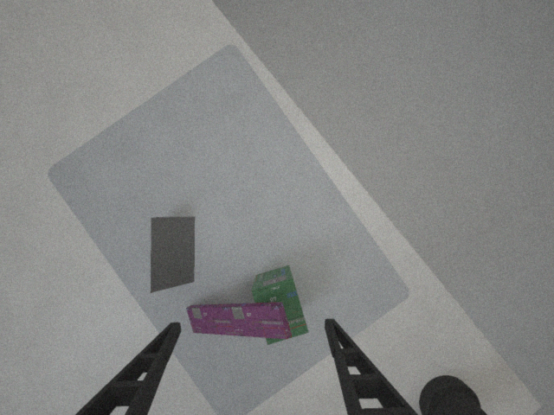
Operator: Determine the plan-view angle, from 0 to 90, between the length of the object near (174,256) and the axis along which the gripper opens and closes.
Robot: 89°
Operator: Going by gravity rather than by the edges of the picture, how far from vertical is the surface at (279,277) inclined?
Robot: 1°
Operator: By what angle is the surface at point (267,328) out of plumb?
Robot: 55°
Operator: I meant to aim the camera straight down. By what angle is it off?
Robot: 1°
